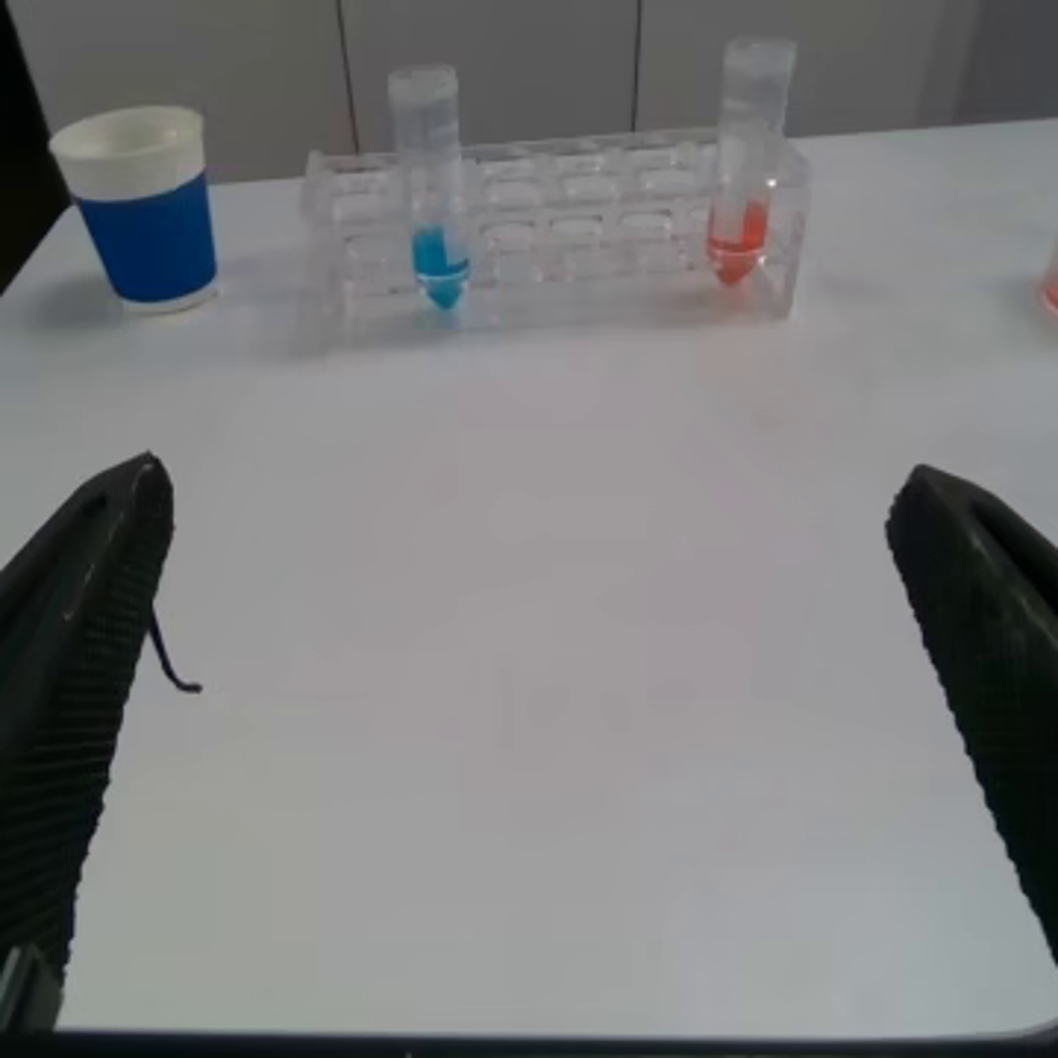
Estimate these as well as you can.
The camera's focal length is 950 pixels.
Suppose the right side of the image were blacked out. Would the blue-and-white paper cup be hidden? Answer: no
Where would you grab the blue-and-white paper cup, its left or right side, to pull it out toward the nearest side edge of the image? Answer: left
